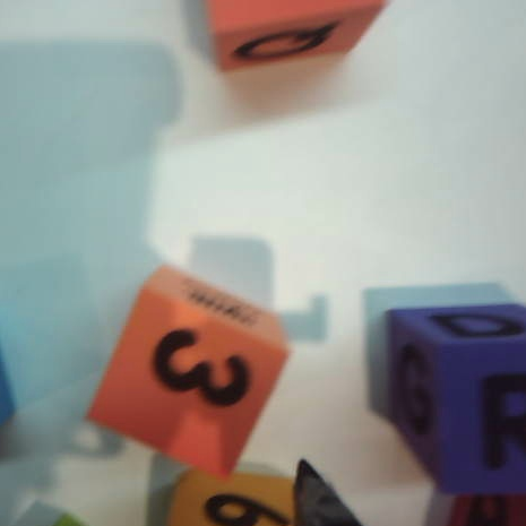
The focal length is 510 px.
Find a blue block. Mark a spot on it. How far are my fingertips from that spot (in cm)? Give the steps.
Where the fingertips would meet: at (139, 478), depth ≈ 9.5 cm
Blue block: at (465, 376), depth ≈ 15.5 cm
Ahead = object depth - fingertip depth = 15.5 - 9.5 = 6.0 cm
Right of the fingertips ≈ 9.2 cm
Down from the fingertips ≈ -0.7 cm
Distance = √(ahead² + right² + down²) = √(6.0² + 9.2² + (-0.7)²) = 11.0 cm
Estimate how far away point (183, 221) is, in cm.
20.5
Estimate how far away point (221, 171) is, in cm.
20.1
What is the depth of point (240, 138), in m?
0.199
